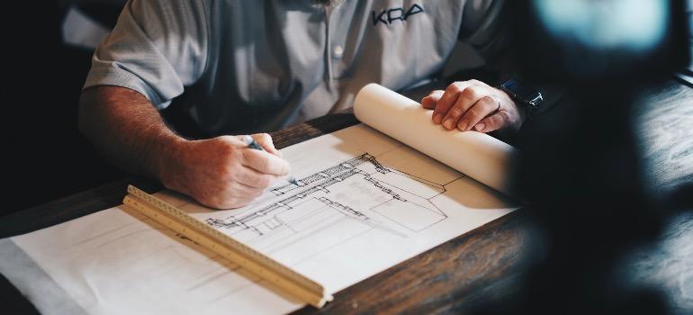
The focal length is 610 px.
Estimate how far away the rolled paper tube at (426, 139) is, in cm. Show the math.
Edge pixels: (355, 97), (510, 174)
True size ≈ 30.7 cm
Size in the image = √((510 - 355)² + (174 - 97)²) = 173 px
Depth = focal length · true size / size in the image = 610 · 30.7 / 173 = 108.2 cm
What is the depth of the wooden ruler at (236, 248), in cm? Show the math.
Edge pixels: (126, 194), (326, 302)
True size ≈ 31.2 cm
Size in the image = √((326 - 126)² + (302 - 194)²) = 227 px
Depth = focal length · true size / size in the image = 610 · 31.2 / 227 = 83.8 cm
